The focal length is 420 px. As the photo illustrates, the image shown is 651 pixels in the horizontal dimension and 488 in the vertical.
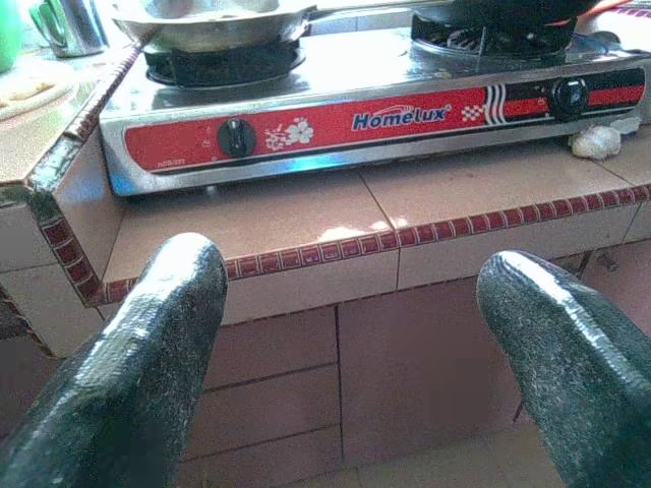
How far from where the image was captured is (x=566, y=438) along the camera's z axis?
7.3cm

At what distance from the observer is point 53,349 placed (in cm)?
37.6

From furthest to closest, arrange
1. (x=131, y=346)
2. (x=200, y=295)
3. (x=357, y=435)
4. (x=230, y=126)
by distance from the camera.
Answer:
(x=357, y=435)
(x=230, y=126)
(x=200, y=295)
(x=131, y=346)

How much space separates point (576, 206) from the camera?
0.427 m

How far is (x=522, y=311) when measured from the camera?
8.6 cm

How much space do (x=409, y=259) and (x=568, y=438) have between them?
34.0cm

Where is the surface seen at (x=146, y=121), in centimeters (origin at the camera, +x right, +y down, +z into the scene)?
(-18.8, -12.4, 42.2)

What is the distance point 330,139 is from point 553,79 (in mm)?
278

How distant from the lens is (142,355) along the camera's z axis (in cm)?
6.1

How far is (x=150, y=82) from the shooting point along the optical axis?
1.687 ft

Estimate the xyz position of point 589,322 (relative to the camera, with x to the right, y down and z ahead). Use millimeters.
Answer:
(44, 14, 70)

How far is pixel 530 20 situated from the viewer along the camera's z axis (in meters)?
0.504

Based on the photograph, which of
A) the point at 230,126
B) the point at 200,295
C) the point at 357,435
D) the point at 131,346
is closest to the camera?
the point at 131,346

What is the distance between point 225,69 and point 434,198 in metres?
0.278

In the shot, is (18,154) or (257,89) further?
(257,89)

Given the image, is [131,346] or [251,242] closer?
[131,346]

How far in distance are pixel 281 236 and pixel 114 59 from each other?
44.7 cm

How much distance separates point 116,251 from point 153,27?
241 millimetres

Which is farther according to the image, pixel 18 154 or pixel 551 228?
pixel 551 228

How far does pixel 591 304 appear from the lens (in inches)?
2.90

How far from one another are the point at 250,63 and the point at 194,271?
17.89 inches

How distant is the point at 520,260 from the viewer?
93 mm

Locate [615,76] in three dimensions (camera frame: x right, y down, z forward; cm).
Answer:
(34.2, -19.9, 49.8)
